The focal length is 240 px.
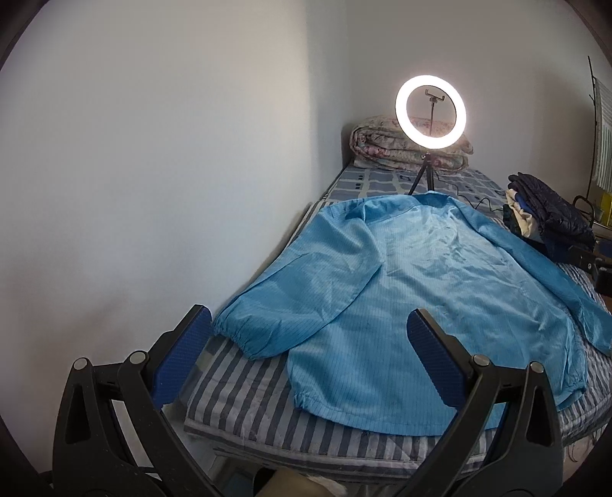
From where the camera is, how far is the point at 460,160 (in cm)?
111.3

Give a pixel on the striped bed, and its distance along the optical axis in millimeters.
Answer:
(244,398), 252 millimeters

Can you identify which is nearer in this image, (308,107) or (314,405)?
(314,405)

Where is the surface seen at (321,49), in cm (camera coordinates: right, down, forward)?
(6.2, -79.0, 72.6)

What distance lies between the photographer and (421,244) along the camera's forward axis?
1.764 feet

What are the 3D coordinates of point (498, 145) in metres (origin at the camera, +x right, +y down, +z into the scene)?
(1.532, -0.764, 1.287)

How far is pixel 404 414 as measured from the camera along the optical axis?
0.213 metres

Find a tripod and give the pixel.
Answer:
(431, 111)

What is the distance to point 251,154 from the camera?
16.57 inches

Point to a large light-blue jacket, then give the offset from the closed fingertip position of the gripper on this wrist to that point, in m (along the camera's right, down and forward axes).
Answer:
[432,283], offset (0.251, 0.048, 0.286)

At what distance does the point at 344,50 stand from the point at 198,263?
1.585m

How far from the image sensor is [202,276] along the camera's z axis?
1.087 feet

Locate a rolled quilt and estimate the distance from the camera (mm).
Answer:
(382, 145), 1194 mm

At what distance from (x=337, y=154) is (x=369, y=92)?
2.586ft

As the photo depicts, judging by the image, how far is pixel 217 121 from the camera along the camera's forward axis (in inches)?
12.28

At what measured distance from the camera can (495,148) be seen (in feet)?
4.295

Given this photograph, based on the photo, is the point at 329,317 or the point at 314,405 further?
the point at 329,317

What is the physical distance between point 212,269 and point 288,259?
0.638 feet

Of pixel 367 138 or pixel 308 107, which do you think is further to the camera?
pixel 367 138

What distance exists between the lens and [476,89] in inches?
45.13

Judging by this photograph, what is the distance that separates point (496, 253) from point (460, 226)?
6.06 inches
